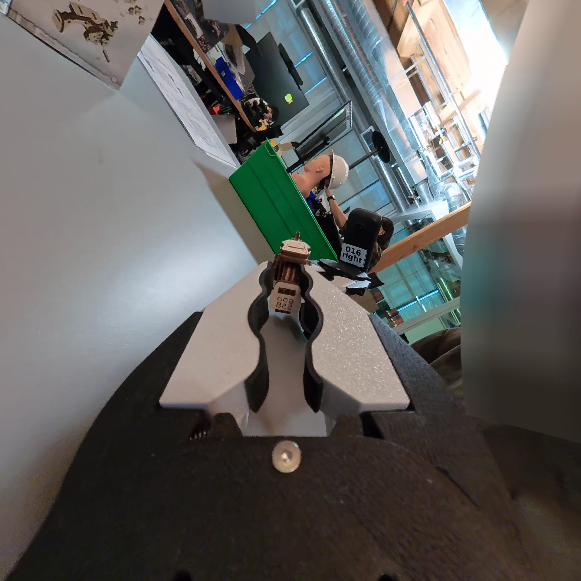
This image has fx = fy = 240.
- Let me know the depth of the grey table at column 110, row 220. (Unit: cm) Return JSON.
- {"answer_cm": 15.4}
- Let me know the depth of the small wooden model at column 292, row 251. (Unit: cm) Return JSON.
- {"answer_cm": 14.0}
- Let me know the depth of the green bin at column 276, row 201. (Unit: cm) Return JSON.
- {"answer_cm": 46.4}
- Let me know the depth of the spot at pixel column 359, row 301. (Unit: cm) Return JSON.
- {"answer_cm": 389.3}
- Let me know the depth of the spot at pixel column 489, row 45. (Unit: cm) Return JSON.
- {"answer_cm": 190.8}
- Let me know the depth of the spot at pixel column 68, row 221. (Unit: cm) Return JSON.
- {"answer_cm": 12.8}
